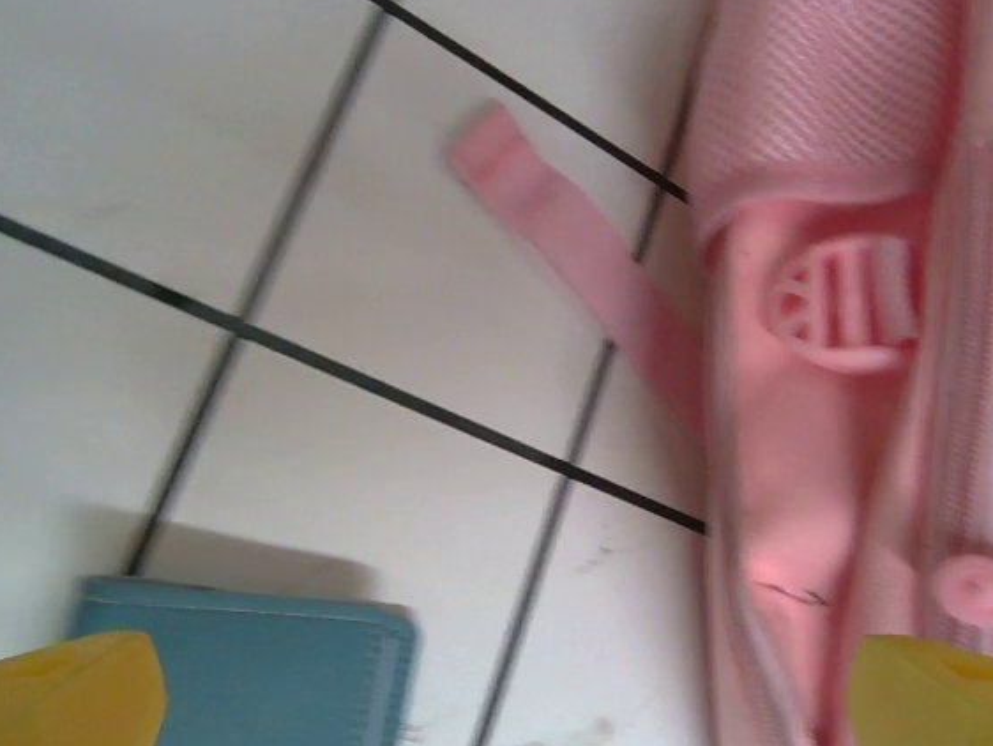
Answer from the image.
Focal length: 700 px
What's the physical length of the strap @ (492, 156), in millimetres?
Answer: Approx. 106 millimetres.
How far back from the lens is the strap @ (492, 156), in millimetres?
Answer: Approx. 202 millimetres.
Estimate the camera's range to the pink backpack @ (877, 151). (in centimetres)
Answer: Approx. 17.0 centimetres.
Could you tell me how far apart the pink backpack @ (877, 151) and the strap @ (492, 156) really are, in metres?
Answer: Approx. 0.100 metres.
